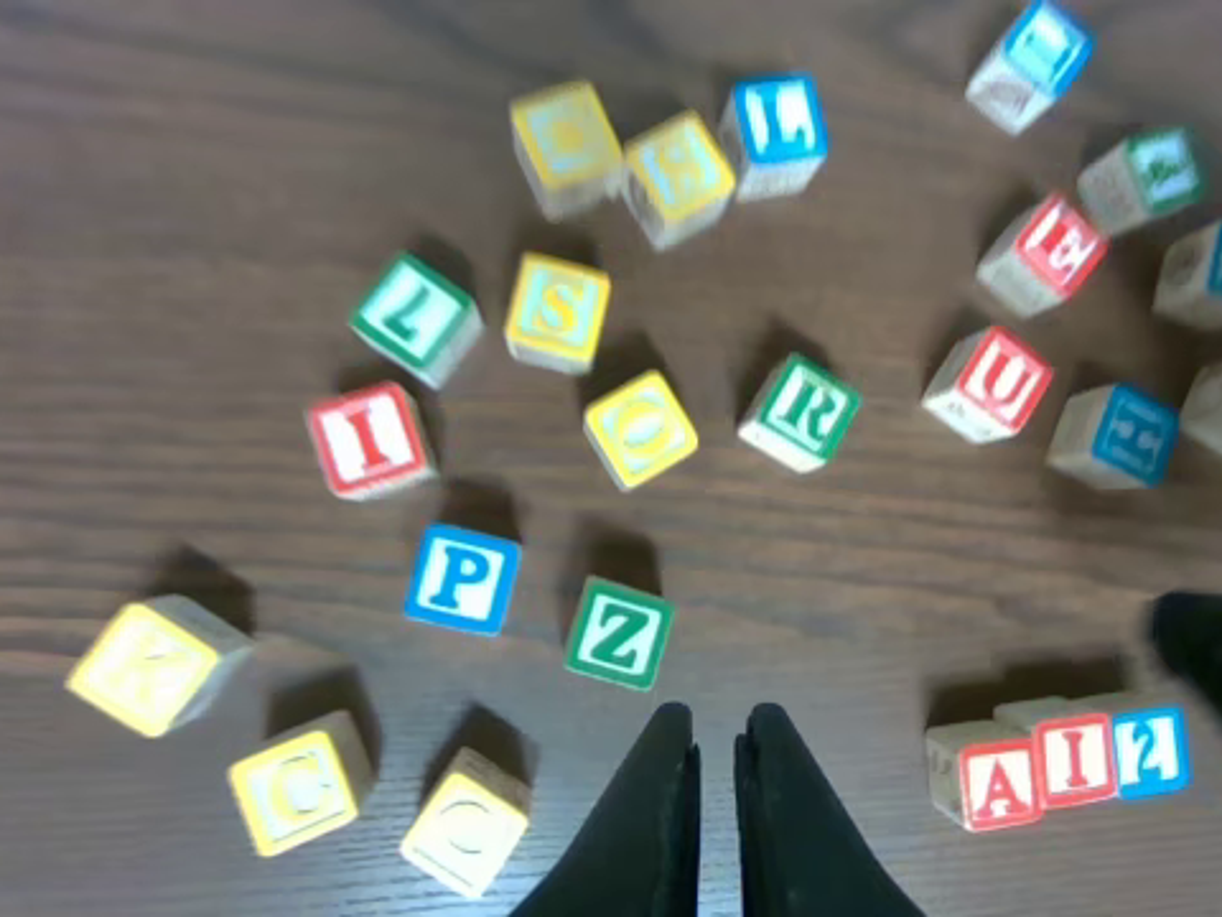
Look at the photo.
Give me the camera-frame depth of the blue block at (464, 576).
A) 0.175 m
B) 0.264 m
B)
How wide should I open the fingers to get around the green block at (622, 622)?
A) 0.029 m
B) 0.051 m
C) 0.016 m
A)
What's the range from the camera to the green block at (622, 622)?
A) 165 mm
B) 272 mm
B)
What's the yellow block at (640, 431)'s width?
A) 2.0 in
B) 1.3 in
B)
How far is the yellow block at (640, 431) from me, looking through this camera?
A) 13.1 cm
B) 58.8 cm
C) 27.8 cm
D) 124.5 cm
C)
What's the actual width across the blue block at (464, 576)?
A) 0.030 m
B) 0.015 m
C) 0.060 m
A)
